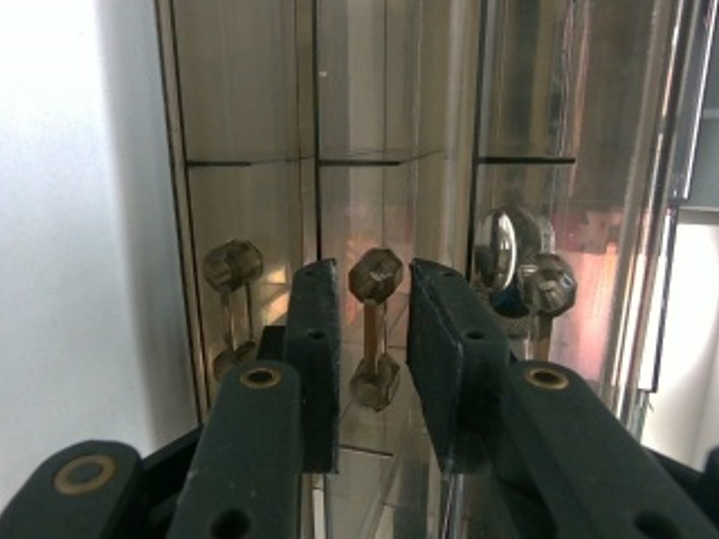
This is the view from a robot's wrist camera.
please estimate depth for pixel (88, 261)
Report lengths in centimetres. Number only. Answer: 9.6
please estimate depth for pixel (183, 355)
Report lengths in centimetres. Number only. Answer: 12.7
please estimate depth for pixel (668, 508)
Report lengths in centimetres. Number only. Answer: 4.9
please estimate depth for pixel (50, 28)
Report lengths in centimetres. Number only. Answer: 8.3
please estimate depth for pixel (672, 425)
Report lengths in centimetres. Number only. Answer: 285.0
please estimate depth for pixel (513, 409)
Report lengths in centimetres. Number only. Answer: 6.6
